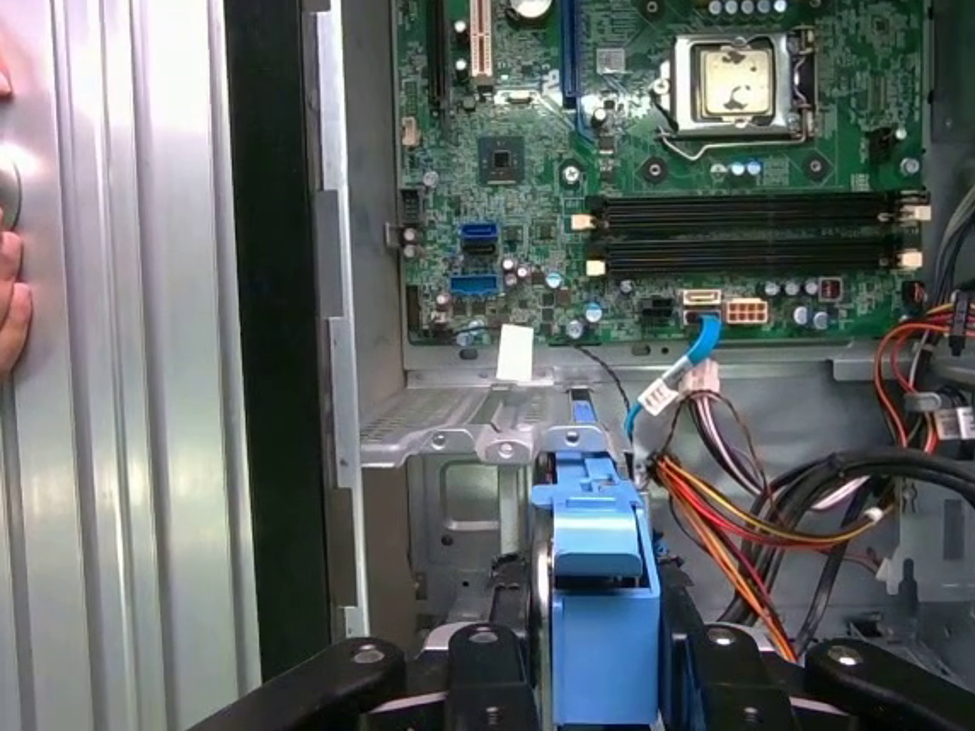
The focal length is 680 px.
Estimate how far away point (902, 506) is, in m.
0.28
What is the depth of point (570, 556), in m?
0.13
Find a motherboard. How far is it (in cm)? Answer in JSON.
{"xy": [660, 109], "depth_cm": 31.4}
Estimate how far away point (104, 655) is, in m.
0.36
